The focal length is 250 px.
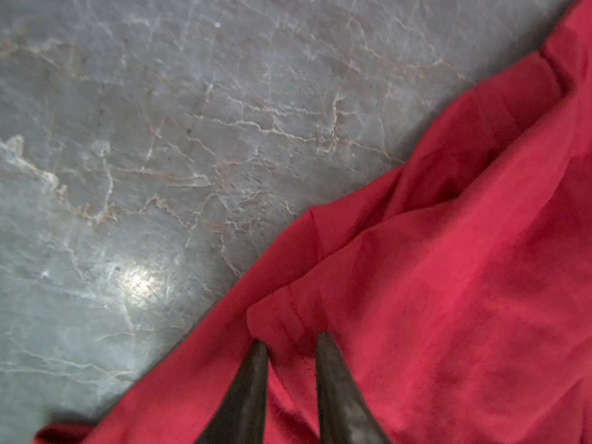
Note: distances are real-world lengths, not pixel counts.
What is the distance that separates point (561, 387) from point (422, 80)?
0.443ft

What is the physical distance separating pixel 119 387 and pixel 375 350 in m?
0.10

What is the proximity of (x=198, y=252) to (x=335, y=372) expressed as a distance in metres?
0.06

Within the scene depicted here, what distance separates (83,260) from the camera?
0.290ft

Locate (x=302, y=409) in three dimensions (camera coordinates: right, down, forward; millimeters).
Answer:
(2, 67, 98)

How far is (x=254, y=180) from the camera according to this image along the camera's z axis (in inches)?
3.79

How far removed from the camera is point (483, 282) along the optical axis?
0.11 m

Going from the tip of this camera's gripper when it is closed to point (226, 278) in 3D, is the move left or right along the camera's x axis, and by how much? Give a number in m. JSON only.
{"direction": "left", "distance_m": 0.026}

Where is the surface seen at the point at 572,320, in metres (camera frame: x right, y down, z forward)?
(0.116, 0.039, 0.108)

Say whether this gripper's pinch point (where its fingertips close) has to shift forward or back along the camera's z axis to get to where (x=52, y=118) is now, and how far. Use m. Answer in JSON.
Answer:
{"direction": "back", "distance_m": 0.017}

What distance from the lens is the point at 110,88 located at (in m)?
0.08

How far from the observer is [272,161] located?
0.317ft

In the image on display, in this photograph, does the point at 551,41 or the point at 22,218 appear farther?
the point at 551,41

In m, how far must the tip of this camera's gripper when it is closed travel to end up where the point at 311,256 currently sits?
0.04

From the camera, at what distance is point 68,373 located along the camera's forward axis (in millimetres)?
94

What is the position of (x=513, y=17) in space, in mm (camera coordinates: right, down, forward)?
(96, -85, 107)

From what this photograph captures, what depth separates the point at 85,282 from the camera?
0.295ft

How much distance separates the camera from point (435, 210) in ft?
0.31

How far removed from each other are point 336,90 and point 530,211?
0.316ft

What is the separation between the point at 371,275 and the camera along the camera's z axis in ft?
0.30

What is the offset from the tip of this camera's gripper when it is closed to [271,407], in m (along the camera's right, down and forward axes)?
(-0.008, 0.024, 0.009)

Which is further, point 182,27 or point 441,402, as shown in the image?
point 441,402

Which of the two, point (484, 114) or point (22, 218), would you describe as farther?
point (484, 114)

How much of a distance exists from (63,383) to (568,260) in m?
0.21

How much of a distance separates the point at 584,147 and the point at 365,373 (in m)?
0.13
